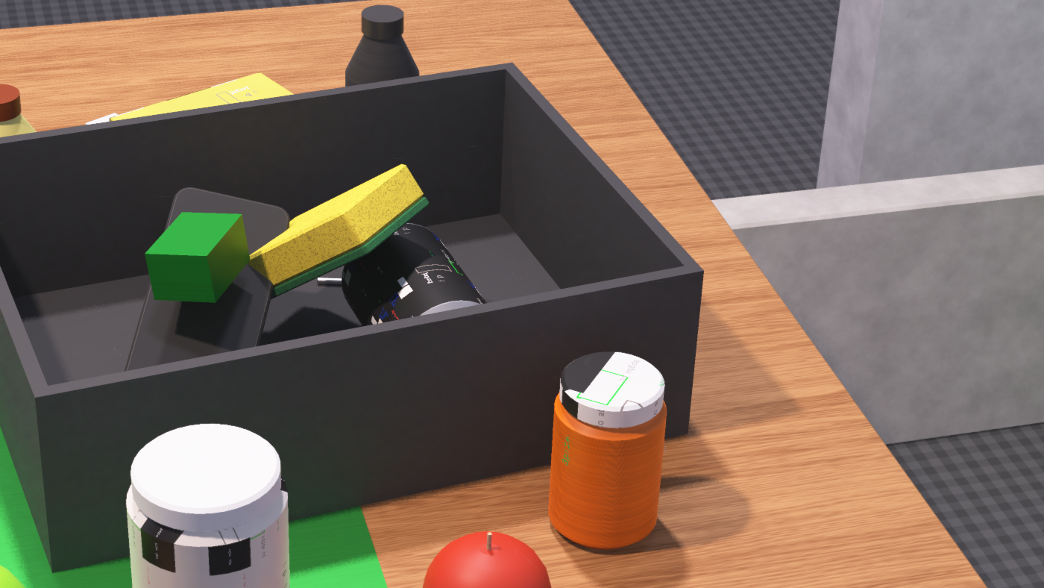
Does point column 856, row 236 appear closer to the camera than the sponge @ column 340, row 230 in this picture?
nope

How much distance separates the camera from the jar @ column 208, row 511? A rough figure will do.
about 1.0 m

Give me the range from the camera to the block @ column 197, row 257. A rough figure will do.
about 1.3 m

